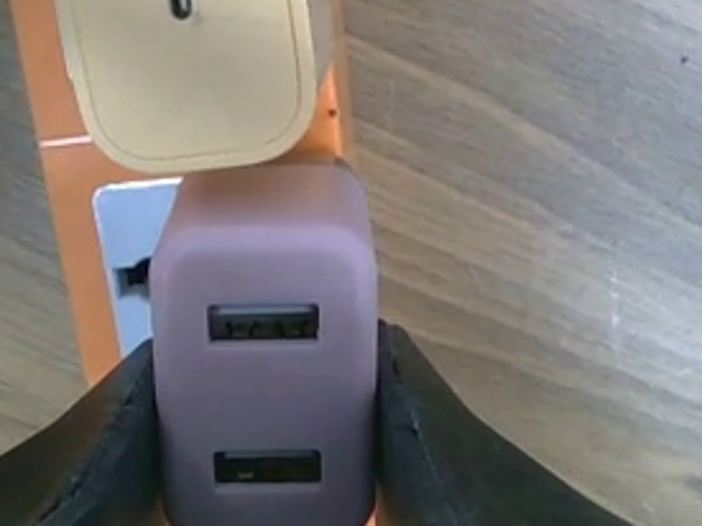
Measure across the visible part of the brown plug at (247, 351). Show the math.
Physical size ≈ 2.6 cm
Edge pixels: (154, 351), (376, 351)
Size in the image = 376 - 154 = 222 px
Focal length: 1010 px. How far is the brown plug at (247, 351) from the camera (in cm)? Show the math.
Distance from the camera = focal length · physical size / size in the image = 1010 · 2.6 / 222 = 11.8 cm
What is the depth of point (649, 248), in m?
0.20
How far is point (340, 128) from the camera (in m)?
0.16
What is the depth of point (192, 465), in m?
0.12
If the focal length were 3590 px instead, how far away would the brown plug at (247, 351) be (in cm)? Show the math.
Distance from the camera = focal length · physical size / size in the image = 3590 · 2.6 / 222 = 42.0 cm
